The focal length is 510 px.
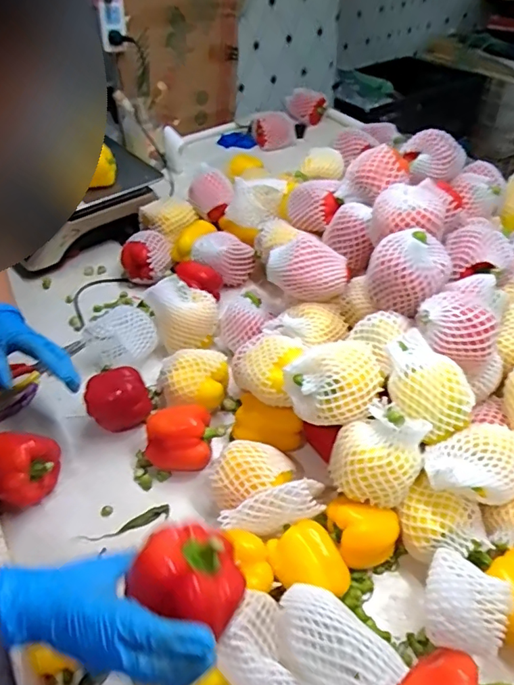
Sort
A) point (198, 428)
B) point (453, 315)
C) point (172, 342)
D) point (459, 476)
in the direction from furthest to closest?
1. point (172, 342)
2. point (198, 428)
3. point (453, 315)
4. point (459, 476)

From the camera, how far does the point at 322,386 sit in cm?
59.4

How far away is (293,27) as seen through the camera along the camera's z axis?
5.325 feet

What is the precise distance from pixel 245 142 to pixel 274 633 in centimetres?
133.2

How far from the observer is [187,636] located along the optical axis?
354 millimetres

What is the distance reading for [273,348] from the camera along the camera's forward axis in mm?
684

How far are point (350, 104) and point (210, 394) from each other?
5.628 feet

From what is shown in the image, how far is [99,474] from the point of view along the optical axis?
0.713 m

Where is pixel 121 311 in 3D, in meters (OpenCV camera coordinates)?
(-0.227, -0.053, 0.860)

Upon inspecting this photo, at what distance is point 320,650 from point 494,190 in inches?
31.40

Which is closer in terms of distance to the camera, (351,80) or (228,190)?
(228,190)

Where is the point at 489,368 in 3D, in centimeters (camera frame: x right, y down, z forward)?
(30.3, 3.4, 66.8)

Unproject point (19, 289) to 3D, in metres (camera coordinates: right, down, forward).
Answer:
(-0.461, -0.103, 0.995)

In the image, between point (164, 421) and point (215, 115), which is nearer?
point (164, 421)

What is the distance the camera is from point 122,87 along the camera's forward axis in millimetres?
1411

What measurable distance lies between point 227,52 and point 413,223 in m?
1.118

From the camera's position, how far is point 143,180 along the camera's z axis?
111.9 centimetres

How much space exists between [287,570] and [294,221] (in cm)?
59.5

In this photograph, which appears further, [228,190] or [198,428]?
[228,190]

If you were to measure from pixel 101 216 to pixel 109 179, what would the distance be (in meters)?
0.083

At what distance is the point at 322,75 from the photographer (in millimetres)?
1767

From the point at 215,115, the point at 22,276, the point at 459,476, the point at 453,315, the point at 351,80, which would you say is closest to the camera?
the point at 459,476

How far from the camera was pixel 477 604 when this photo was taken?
463 millimetres
